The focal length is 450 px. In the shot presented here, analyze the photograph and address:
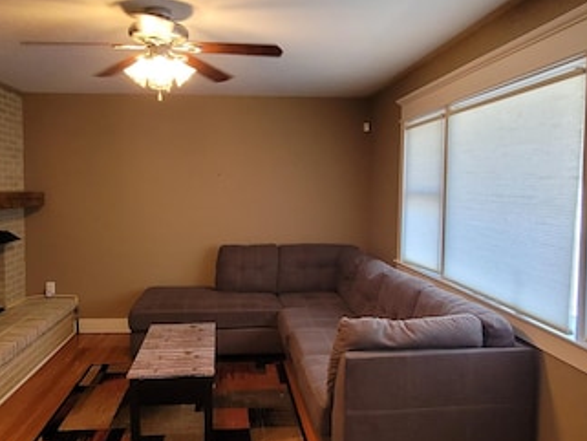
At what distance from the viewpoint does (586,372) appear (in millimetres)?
1945

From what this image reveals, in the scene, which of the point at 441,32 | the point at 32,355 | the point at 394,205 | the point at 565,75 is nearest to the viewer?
the point at 565,75

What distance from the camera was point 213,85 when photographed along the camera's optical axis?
4.06 metres

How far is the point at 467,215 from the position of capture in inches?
120

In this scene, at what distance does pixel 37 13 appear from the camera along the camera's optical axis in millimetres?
2281

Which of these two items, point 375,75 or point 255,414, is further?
point 375,75

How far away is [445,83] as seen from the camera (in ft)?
10.2

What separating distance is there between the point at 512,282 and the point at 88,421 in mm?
2667

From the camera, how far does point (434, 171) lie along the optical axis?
349 cm

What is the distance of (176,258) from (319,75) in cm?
231

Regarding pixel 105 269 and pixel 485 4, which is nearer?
pixel 485 4

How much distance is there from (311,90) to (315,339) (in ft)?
7.87

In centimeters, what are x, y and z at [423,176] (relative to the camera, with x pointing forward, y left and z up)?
(367, -101, 35)

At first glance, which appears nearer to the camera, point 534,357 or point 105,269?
point 534,357

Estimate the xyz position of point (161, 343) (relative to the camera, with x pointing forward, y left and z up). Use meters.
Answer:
(2.94, 0.88, -0.81)

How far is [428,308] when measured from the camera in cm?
271

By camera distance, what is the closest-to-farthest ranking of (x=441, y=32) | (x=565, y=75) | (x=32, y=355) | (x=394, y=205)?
(x=565, y=75), (x=441, y=32), (x=32, y=355), (x=394, y=205)

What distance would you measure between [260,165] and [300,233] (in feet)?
2.70

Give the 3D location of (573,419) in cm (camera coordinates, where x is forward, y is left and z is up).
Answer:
(201, -117, -84)

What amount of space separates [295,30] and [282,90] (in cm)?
171

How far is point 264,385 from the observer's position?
3.39 meters

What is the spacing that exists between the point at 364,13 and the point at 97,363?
3333 mm

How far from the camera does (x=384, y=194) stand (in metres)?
4.42
